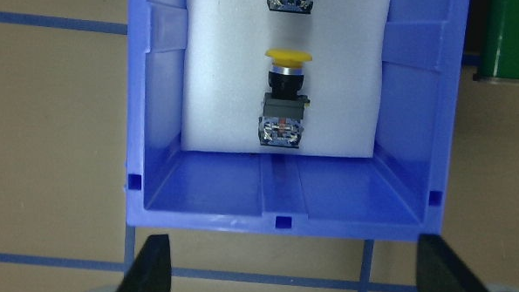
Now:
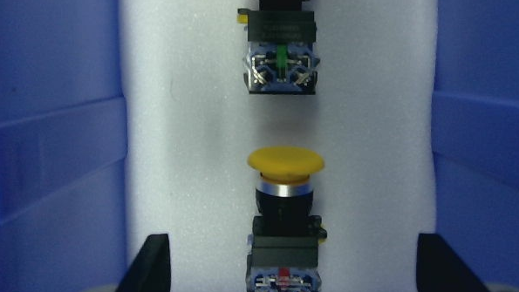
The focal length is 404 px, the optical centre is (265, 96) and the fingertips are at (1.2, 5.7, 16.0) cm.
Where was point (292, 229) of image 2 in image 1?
[289, 96]
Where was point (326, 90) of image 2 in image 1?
[318, 15]
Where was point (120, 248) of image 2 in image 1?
[178, 107]
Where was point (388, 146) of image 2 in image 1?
[354, 55]
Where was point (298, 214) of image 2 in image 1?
[293, 88]
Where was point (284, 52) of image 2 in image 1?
out of view
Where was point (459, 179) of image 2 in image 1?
[394, 75]
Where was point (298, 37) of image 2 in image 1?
out of view
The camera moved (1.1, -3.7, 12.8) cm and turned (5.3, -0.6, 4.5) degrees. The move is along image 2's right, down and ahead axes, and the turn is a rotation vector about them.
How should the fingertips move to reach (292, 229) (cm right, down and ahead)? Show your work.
Match in image 1: (289, 96)
Lens distortion: small
Without the rotation = (289, 96) rotated by (-5.3, 0.6, -4.5) degrees = (295, 131)
Disparity in y = 131 − 229 = -98 px
Pixels from centre = 131 − 96 = 35 px
Depth = (focal length × move down − pixels from centre × move ahead) / disparity = (404 × (-3.7) − 35 × 12.8) / (-98) = (-1494.8 − 448) / (-98) = -1942.8 / (-98) = 19.8 cm
Right of the camera = (x − centre x) × depth / focal length = (292 − 265) × 19.8 / 404 = 1.3 cm
Down from the camera = (y − centre y) × depth / focal length = (229 − 96) × 19.8 / 404 = 6.5 cm
From the fingertips = (right, down, depth) − fingertips = (1.3, 6.5, 19.8) − (1.2, 5.7, 16.0) = (0.1, 0.8, 3.8) cm
Between the fingers? no
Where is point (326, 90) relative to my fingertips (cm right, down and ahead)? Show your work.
Match in image 1: (318, 15)
Lens distortion: small
Without the rotation = (318, 15) rotated by (-5.3, 0.6, -4.5) degrees = (317, 49)
Disparity in y = 49 − 90 = -41 px
Pixels from centre = 49 − 96 = -47 px
Depth = (focal length × move down − pixels from centre × move ahead) / disparity = (404 × (-3.7) − (-47) × 12.8) / (-41) = (-1494.8 − (-601.6)) / (-41) = -893.2 / (-41) = 21.8 cm
Right of the camera = (x − centre x) × depth / focal length = (326 − 265) × 21.8 / 404 = 3.3 cm
Down from the camera = (y − centre y) × depth / focal length = (90 − 96) × 21.8 / 404 = -0.3 cm
From the fingertips = (right, down, depth) − fingertips = (3.3, -0.3, 21.8) − (1.2, 5.7, 16.0) = (2.1, -6.0, 5.8) cm
Between the fingers? no
